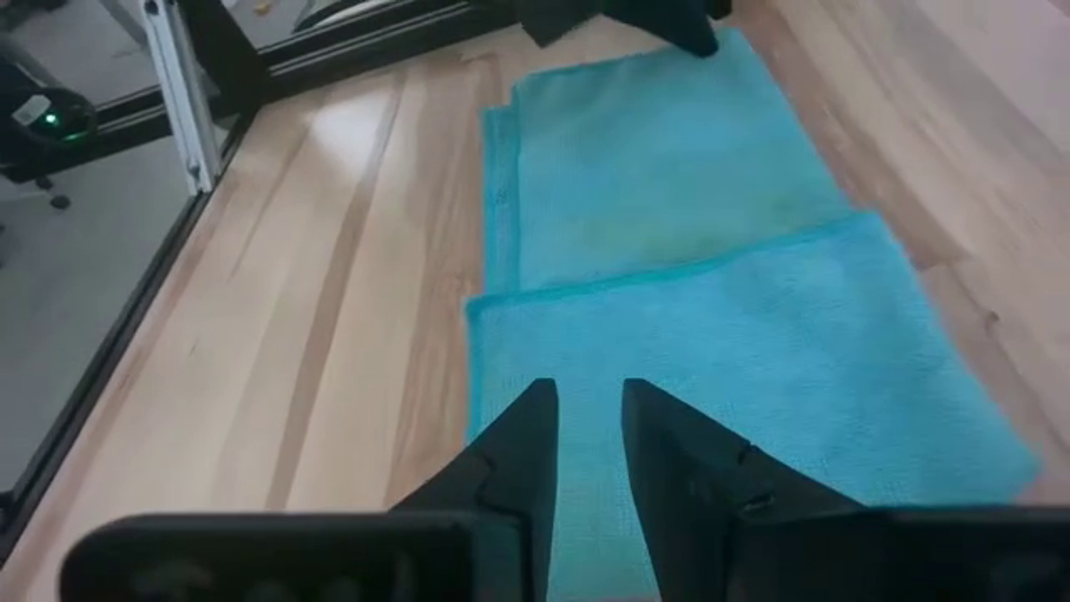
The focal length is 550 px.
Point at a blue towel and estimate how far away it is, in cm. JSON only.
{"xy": [656, 168], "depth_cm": 26.5}
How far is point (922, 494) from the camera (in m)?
0.15
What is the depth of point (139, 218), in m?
0.43
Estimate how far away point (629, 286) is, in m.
0.23
